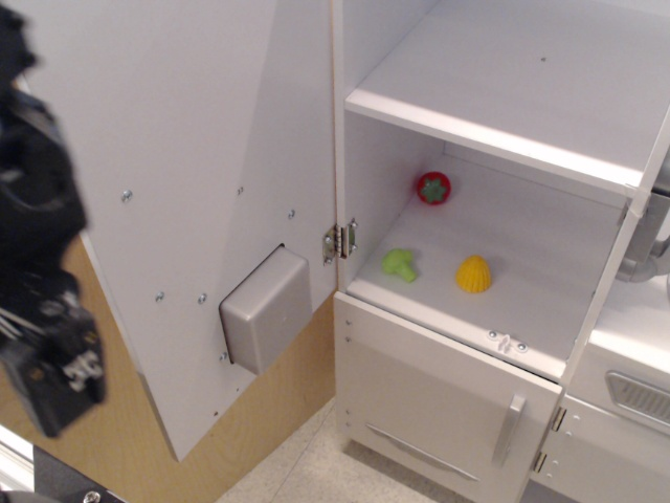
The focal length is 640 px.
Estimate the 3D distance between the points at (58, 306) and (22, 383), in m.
0.03
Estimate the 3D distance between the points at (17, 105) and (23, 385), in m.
0.09
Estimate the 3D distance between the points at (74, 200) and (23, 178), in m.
0.02
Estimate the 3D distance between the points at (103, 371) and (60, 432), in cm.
2.7
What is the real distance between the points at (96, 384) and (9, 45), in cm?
11.8
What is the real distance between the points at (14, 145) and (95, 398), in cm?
10.0
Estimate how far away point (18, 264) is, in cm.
20.6
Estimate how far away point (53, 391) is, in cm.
22.1
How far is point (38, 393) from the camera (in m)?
0.20
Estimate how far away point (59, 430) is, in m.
0.23
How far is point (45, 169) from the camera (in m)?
0.20
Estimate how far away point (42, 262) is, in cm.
20.6
